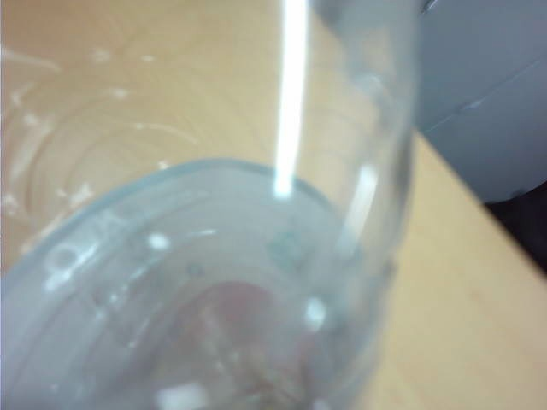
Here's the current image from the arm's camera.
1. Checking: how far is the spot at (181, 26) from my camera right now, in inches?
Approximately 13.4 inches.
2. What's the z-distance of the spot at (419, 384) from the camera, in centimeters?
Approximately 30.8 centimeters.
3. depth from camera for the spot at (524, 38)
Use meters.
Approximately 1.380 meters.
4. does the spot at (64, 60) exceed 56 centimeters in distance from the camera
No.
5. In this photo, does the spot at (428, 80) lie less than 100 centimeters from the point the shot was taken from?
No.
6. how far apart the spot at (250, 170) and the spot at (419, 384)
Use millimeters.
Approximately 215 millimeters.
